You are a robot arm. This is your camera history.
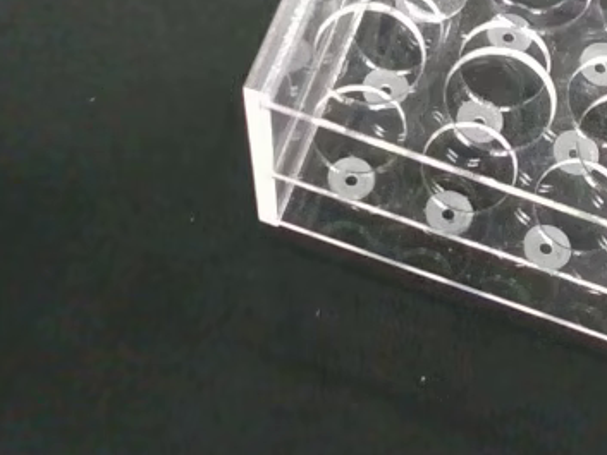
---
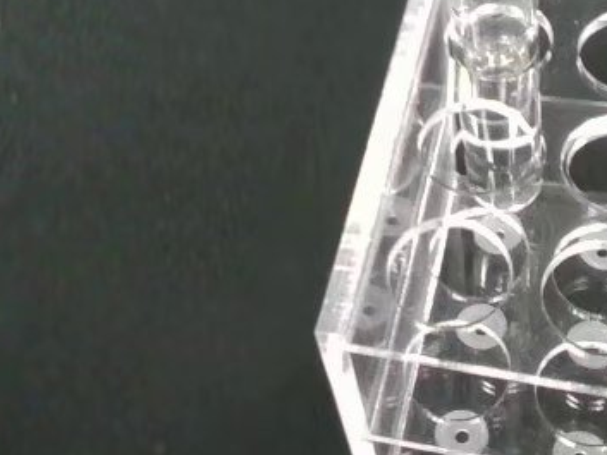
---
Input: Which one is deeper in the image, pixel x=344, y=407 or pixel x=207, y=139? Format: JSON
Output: {"result": "pixel x=207, y=139"}
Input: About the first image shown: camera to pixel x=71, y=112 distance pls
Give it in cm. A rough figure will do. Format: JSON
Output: {"result_cm": 25}
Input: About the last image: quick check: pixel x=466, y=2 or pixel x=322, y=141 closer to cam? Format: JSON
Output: {"result": "pixel x=466, y=2"}
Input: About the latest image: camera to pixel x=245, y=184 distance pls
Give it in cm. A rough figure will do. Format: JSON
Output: {"result_cm": 27}
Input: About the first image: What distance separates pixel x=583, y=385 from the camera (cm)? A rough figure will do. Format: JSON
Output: {"result_cm": 24}
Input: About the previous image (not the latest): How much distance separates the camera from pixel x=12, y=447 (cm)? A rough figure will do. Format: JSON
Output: {"result_cm": 23}
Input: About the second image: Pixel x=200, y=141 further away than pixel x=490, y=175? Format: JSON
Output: {"result": true}
